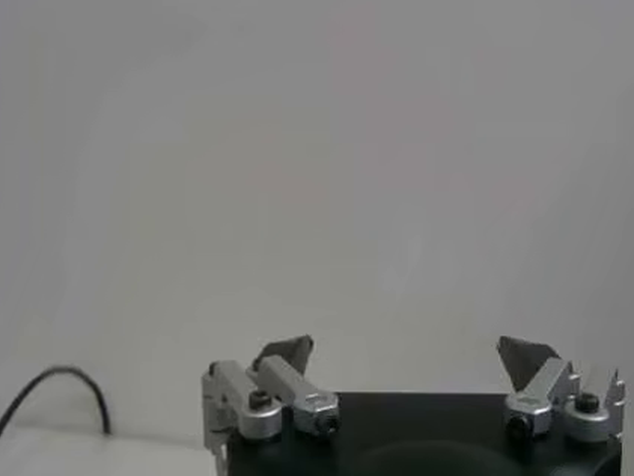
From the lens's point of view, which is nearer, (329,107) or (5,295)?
(329,107)

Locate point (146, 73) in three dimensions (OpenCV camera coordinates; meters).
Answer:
(-0.177, -0.175, 0.545)

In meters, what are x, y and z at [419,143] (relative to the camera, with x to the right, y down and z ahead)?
(0.104, -0.095, 0.487)

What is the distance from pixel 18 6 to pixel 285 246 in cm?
39.0

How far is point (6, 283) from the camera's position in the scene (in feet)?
2.032

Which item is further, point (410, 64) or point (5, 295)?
point (5, 295)

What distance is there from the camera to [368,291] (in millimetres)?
516

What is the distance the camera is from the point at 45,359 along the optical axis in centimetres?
61.1

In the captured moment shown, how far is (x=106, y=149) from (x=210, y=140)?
12.0cm

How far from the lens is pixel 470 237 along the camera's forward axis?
0.486 m

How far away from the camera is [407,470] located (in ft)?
0.409

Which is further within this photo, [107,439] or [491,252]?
[107,439]

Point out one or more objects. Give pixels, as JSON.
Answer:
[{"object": "dark cable", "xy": [21, 393]}]

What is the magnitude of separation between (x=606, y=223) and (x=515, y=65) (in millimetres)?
180

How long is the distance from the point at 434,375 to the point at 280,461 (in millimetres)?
409

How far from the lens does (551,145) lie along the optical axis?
458 mm

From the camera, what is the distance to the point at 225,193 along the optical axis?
1.771ft

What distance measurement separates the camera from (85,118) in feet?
1.866
